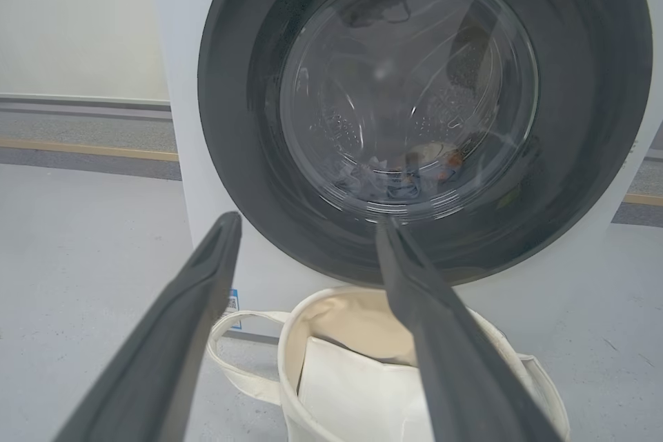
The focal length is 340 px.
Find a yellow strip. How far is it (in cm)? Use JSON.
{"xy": [71, 149], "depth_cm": 142.2}
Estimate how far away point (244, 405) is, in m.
0.559
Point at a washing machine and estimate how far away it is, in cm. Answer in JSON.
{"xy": [427, 85], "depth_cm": 42.6}
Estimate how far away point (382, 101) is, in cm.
44.8
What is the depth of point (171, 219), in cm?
107.7
